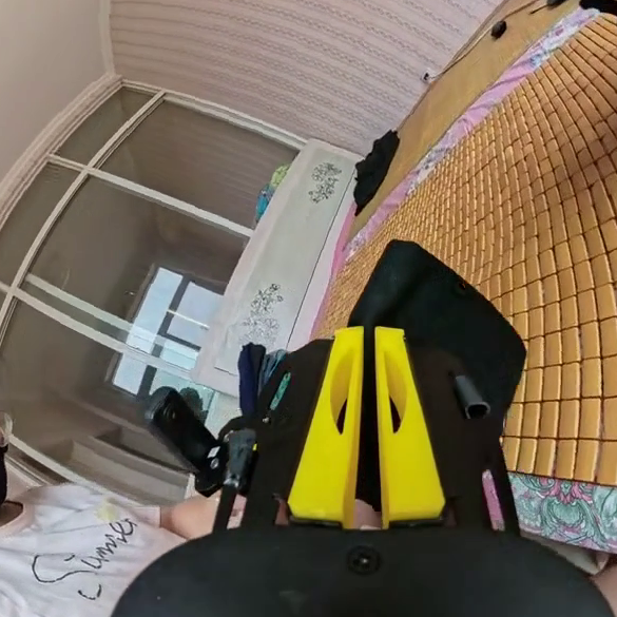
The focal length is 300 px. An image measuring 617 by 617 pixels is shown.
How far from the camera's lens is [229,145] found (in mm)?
2294

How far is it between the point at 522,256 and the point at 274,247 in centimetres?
173.6

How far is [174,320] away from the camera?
77.19 inches

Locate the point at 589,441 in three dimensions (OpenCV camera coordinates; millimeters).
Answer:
(275, 132, 186)

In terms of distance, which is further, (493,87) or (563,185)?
(493,87)

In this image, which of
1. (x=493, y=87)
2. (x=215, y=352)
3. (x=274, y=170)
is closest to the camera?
(x=493, y=87)

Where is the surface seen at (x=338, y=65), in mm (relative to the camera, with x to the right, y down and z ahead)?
(119, -1675, 1665)

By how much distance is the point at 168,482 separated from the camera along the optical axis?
5.887 ft

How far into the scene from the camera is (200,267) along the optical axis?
2063 millimetres

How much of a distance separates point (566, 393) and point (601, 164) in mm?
349

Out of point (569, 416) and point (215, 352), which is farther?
point (215, 352)

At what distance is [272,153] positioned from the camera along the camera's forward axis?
2360mm

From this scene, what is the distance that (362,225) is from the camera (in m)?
1.699

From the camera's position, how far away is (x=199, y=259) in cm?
207.0

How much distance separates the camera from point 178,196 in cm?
210.5

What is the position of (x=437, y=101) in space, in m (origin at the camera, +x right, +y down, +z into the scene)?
(0.618, -1.107, 1.247)

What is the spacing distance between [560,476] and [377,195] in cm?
171.0

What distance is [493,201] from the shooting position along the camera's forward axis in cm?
52.2

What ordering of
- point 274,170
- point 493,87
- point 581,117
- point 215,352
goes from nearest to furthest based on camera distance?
point 581,117 → point 493,87 → point 215,352 → point 274,170

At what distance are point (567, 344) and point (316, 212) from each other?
200.3 centimetres

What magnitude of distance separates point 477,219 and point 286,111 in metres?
2.195

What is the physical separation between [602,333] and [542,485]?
18.6 centimetres

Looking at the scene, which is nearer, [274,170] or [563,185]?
[563,185]
